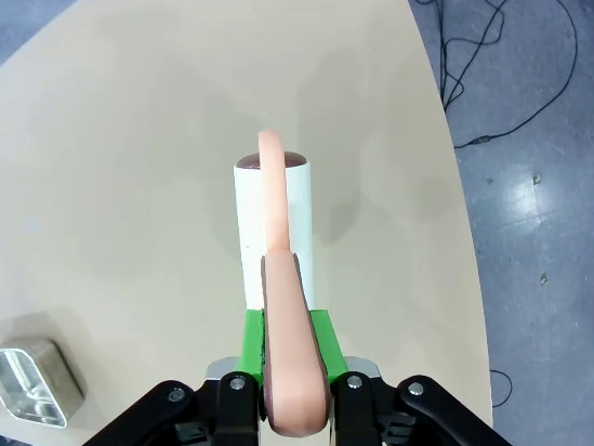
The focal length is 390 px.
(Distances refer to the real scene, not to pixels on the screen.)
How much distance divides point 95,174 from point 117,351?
0.700 feet

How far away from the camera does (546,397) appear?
1149mm

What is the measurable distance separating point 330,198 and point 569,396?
144.0cm

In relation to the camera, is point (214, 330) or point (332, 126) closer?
point (332, 126)

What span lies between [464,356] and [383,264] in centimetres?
12.2

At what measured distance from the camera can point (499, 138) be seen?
100.3cm

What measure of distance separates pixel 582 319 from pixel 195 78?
1.36m

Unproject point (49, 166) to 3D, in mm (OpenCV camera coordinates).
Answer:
(-283, -65, 387)

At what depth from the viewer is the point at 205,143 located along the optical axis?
33.8cm

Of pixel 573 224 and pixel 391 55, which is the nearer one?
pixel 391 55

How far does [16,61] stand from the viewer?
366 millimetres

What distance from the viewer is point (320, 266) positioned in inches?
13.49

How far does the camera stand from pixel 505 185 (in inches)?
40.62

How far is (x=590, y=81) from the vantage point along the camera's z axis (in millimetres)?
888

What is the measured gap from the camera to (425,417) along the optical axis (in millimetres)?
90

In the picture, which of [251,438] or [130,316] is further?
[130,316]

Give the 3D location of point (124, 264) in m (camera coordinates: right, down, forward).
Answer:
(-0.183, 0.044, 0.392)
